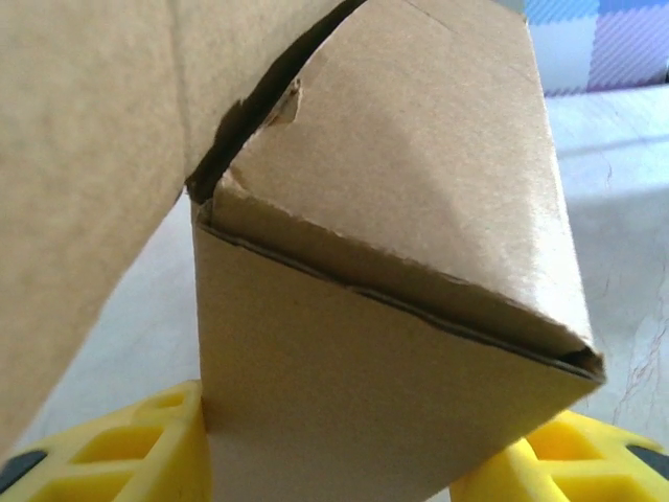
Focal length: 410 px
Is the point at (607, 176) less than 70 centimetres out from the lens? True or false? true
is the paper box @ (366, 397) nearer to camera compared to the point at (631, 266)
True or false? true
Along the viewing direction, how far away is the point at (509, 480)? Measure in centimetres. 5.8 centimetres
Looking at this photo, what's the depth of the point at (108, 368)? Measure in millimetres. 262 millimetres
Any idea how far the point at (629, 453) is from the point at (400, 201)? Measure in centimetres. 5.4 centimetres
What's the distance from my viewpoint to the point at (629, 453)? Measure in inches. 2.4 inches
